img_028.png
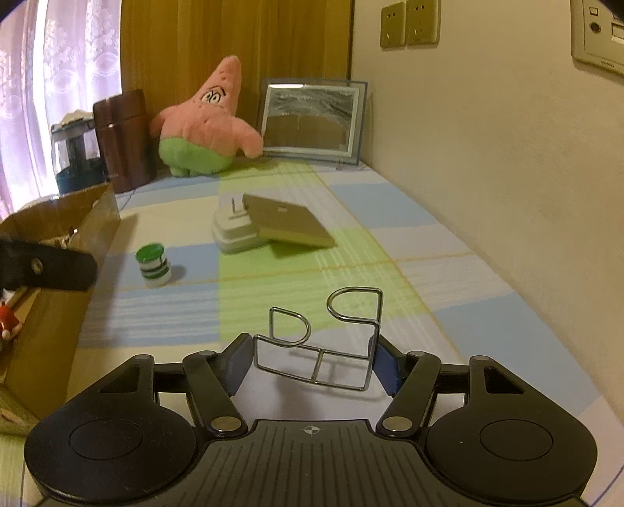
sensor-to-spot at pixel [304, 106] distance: 20.2 inches
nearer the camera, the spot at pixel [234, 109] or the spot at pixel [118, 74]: the spot at pixel [234, 109]
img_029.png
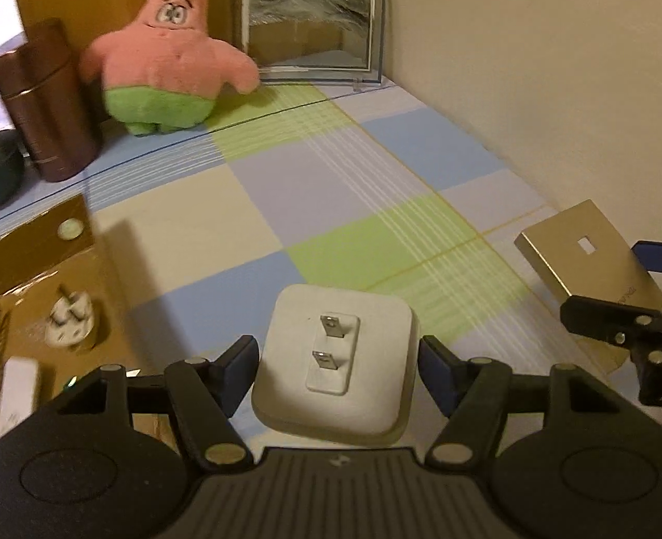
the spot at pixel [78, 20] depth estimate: 13.7 inches
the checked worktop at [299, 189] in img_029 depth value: 15.7 inches
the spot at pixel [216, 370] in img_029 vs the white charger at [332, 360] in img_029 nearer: the spot at pixel [216, 370] in img_029
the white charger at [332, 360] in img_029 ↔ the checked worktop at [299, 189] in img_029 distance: 11.5 inches
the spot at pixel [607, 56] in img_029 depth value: 10.0 inches
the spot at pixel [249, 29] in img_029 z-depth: 18.4 inches
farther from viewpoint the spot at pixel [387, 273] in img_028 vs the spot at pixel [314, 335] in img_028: the spot at pixel [387, 273] in img_028
